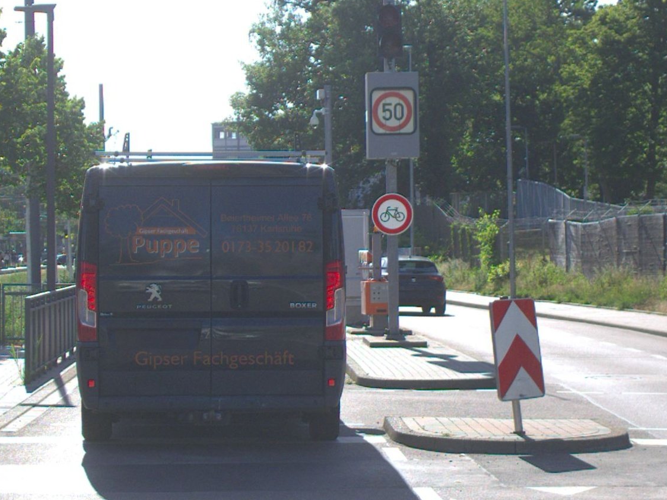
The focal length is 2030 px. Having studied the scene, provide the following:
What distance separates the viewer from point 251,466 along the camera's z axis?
14.1m

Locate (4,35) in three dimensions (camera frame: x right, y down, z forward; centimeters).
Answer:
(-552, -357, 3393)

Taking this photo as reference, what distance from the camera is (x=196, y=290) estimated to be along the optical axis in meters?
14.5

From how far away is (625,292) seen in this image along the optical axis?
165 ft

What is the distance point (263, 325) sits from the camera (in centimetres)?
1465

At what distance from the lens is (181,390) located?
1458 centimetres

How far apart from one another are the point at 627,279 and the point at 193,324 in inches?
1553

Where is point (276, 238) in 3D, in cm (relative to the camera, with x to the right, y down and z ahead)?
(-41, -9, 1462)

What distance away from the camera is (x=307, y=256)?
1461cm

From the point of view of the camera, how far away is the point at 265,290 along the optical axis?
14552 millimetres

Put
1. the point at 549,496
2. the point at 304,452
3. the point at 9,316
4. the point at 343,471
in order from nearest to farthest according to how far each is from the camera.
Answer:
the point at 549,496, the point at 343,471, the point at 304,452, the point at 9,316

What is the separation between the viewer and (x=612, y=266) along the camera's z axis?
175ft

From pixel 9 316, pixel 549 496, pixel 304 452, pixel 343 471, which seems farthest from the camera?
pixel 9 316

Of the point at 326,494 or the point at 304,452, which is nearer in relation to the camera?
the point at 326,494

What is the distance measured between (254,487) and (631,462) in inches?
121

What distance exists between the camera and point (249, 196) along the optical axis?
1460 cm

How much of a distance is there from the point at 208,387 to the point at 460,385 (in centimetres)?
796

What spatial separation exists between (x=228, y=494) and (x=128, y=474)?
1.16 m

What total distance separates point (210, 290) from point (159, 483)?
1900 millimetres

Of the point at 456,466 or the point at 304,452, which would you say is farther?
the point at 304,452

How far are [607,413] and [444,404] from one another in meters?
1.61

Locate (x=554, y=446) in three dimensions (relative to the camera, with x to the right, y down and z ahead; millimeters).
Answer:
(1631, 1444, 15084)
